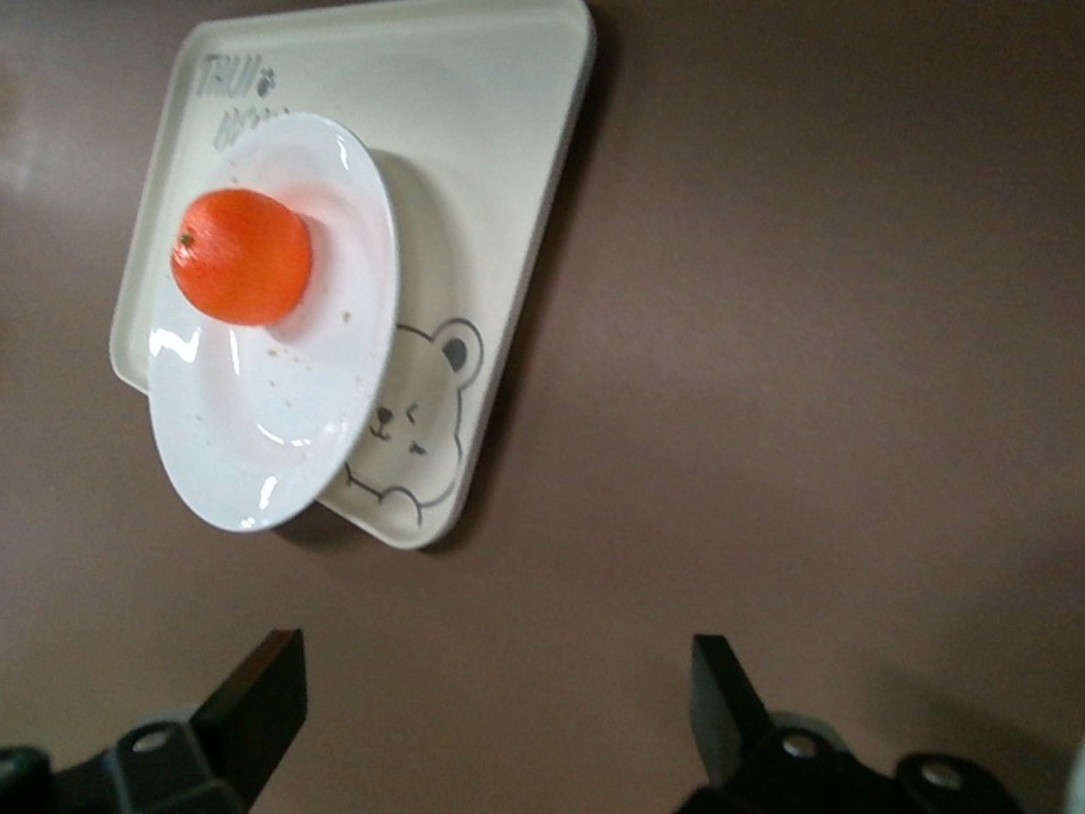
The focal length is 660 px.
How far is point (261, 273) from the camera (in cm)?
34.5
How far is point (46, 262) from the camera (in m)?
0.616
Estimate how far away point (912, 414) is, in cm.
20.5
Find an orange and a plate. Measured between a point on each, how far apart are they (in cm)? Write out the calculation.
Orange: at (239, 258), depth ≈ 33.8 cm
Plate: at (278, 433), depth ≈ 38.5 cm
Difference across the image ≈ 9.2 cm
Depth difference = 38.5 - 33.8 = 4.7 cm
Total distance = sqrt(difference across the image^2 + depth difference^2) = sqrt(9.2^2 + 4.7^2) = 10.3 cm
